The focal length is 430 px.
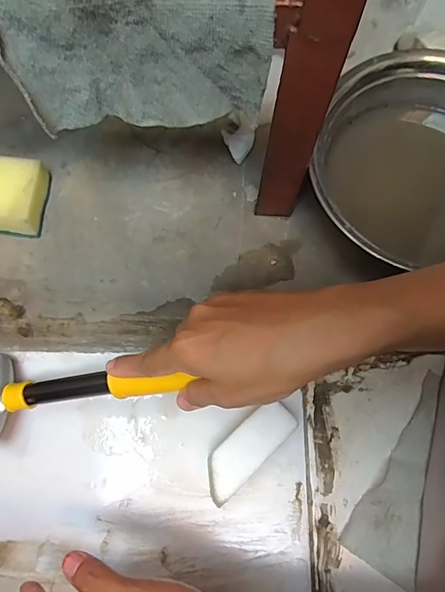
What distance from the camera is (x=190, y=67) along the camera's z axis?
30.3cm

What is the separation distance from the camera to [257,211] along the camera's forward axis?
0.462m

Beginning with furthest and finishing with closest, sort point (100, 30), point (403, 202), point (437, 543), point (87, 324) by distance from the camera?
point (403, 202) → point (87, 324) → point (437, 543) → point (100, 30)

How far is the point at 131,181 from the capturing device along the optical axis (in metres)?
0.475

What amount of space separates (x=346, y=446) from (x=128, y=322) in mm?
240

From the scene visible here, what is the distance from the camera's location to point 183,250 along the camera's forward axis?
0.447m

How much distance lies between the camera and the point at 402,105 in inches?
18.41

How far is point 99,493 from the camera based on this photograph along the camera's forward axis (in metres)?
0.359

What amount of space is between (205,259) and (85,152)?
0.583 feet

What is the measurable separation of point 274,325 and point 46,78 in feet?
0.757

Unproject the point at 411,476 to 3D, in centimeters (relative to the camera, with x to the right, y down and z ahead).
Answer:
(16.8, 16.1, 35.5)

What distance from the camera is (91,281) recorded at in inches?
17.19

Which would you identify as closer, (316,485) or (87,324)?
(316,485)

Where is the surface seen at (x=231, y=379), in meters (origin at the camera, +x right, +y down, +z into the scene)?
(0.006, 0.048, 0.236)

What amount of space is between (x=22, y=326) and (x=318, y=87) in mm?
330

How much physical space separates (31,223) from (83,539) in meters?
0.298

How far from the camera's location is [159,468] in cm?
36.7

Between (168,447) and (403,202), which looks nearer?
(168,447)

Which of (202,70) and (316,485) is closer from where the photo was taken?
(202,70)

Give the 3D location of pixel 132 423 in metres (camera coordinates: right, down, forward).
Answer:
(-0.082, 0.119, 0.380)

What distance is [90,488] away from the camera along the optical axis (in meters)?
0.360

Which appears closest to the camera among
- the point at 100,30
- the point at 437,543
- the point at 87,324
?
the point at 100,30

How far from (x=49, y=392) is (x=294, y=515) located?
0.233 m
